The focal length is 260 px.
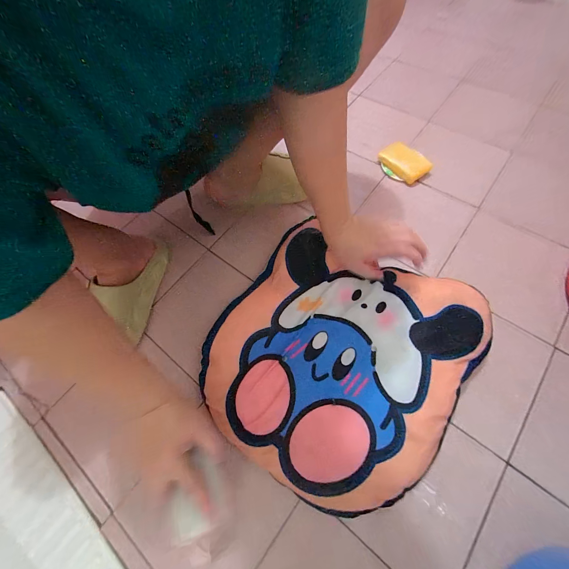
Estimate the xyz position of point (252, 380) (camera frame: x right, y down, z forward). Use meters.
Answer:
(-0.052, 0.157, 0.433)

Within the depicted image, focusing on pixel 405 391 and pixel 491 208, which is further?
pixel 491 208

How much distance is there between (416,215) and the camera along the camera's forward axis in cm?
56.3

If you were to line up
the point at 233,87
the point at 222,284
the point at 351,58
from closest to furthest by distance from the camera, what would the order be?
the point at 351,58, the point at 233,87, the point at 222,284

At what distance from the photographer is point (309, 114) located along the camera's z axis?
13.14 inches

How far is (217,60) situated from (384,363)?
458mm

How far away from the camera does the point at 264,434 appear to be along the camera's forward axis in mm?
390

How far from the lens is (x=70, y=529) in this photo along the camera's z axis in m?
0.379

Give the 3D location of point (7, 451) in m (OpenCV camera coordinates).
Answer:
(-0.447, 0.269, 0.426)

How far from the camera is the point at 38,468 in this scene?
1.347 feet

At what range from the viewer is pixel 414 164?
58.7cm

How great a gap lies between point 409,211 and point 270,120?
1.216 feet

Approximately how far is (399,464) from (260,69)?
528 millimetres

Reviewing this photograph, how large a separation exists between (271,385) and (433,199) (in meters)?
0.507

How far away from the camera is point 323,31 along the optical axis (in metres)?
0.265

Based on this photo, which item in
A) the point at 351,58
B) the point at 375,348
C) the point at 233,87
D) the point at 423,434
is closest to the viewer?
the point at 351,58

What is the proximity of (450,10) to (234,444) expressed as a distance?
1.220m

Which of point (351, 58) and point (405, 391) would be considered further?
point (405, 391)

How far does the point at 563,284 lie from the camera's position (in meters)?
0.471

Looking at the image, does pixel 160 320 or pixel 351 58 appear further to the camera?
pixel 160 320

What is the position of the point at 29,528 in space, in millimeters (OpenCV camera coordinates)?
(-370, 353, 382)

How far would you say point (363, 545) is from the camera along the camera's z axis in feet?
1.161

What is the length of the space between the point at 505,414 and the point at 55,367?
2.459ft
